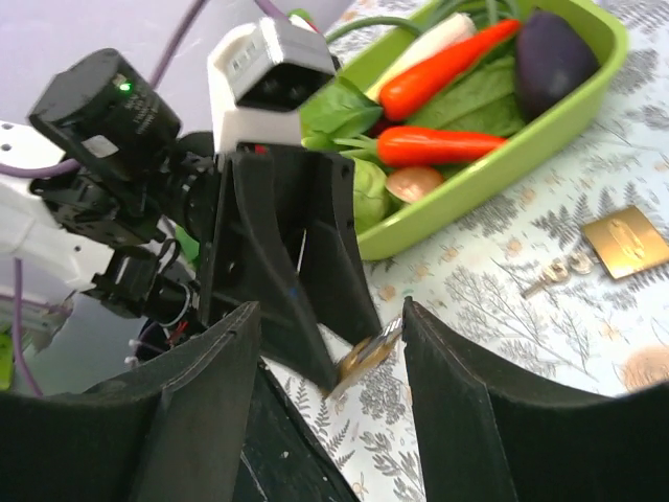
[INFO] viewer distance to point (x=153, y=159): 9.6 inches
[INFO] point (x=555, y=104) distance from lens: 14.9 inches
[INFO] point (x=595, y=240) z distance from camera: 13.6 inches
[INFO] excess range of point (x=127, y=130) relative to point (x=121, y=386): 6.0 inches
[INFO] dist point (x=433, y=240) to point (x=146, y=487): 16.0 inches
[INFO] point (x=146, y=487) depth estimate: 2.6 inches
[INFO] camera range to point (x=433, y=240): 17.5 inches
